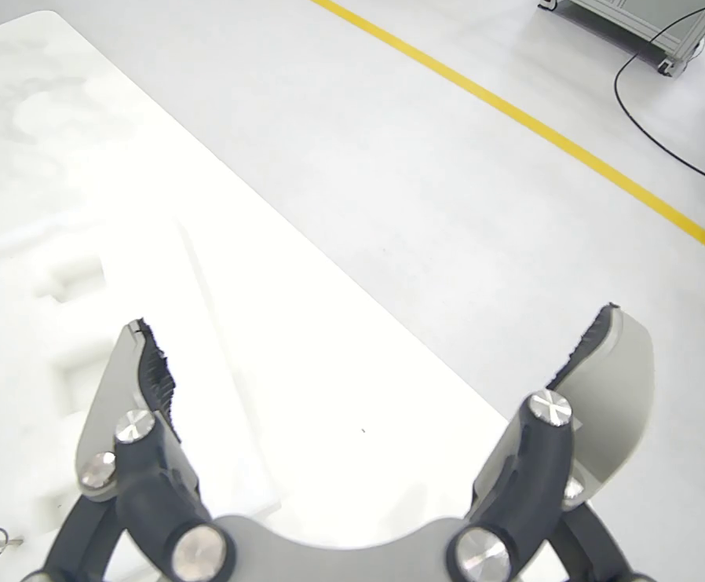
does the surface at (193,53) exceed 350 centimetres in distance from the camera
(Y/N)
N
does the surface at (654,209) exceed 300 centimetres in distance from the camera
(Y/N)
N
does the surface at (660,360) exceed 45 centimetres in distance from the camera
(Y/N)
Y
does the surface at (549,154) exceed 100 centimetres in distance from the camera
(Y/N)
Y
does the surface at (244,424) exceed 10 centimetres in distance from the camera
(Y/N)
Y
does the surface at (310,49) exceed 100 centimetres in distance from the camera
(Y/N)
Y
